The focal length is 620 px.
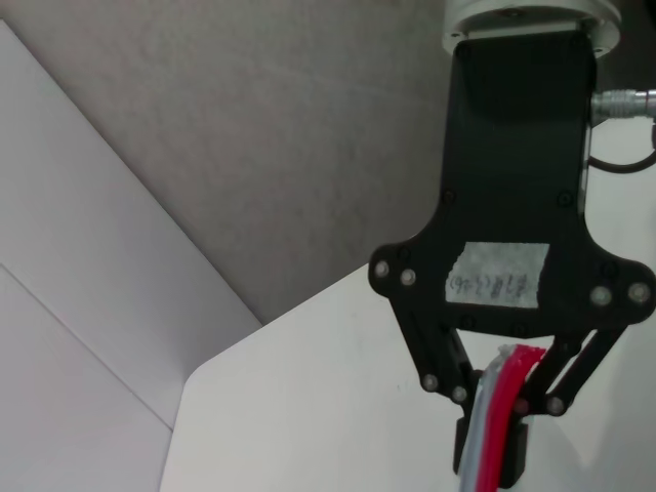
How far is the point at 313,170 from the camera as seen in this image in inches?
37.61

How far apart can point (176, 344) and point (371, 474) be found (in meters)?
0.411

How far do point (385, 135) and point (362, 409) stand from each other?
1.665 feet

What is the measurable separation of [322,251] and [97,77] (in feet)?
1.400

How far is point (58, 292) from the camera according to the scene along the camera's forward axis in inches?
25.47

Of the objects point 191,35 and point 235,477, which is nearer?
point 235,477

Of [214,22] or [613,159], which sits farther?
[214,22]

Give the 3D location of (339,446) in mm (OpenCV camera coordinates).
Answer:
(15, 161, 509)

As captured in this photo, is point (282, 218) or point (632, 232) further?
point (282, 218)

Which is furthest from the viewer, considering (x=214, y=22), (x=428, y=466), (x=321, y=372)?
(x=214, y=22)

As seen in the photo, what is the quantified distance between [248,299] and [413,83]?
0.456 meters

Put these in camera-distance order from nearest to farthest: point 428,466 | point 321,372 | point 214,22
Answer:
point 428,466, point 321,372, point 214,22

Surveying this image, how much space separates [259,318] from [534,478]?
2.509ft

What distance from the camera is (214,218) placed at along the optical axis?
0.998 meters

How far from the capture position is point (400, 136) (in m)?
0.930

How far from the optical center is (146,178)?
3.149 ft

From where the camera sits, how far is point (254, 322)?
3.567ft

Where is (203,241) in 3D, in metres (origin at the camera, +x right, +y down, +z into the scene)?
(-0.192, -0.012, 1.019)

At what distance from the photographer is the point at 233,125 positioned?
0.916 meters

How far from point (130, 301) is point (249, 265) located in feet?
1.011

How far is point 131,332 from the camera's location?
72.9 centimetres

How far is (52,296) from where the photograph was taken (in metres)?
0.634

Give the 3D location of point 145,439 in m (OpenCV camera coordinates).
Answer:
(-0.182, 0.197, 0.650)
